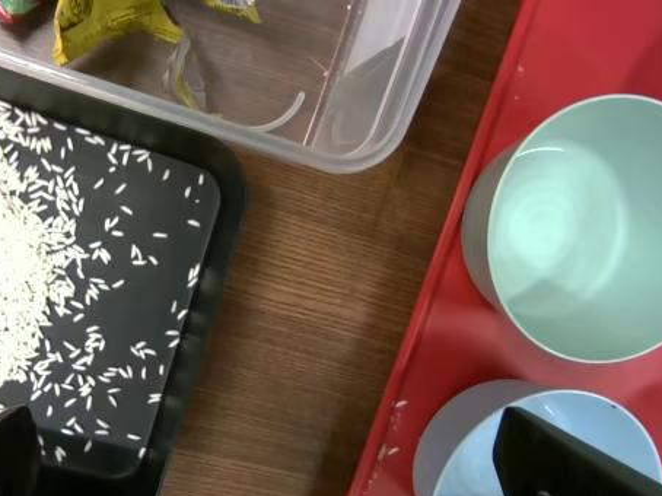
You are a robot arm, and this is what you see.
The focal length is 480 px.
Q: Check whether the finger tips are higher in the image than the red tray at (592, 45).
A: No.
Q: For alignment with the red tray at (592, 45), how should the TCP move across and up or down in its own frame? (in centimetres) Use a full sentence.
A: The gripper should go 16.9 centimeters to the right and 6.7 centimeters up.
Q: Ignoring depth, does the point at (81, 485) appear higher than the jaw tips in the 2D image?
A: No.
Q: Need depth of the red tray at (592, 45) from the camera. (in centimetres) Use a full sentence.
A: The red tray at (592, 45) is at a depth of 24.5 centimeters.
